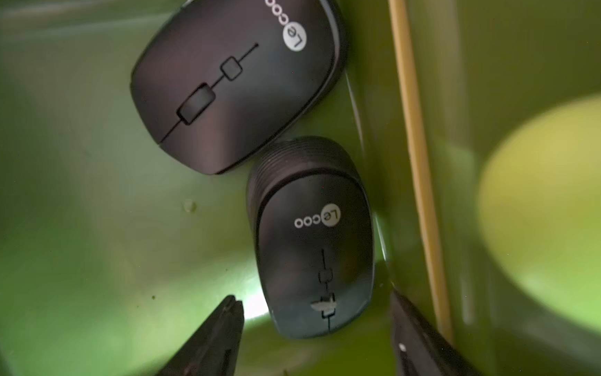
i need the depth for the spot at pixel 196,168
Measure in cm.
10.7
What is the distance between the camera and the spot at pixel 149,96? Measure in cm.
9.8
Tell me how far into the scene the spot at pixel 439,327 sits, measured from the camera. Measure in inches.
3.2
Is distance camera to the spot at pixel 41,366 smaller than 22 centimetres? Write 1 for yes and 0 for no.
1
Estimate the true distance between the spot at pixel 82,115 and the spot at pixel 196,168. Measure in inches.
2.2
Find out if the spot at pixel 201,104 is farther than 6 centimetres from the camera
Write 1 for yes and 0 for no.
1
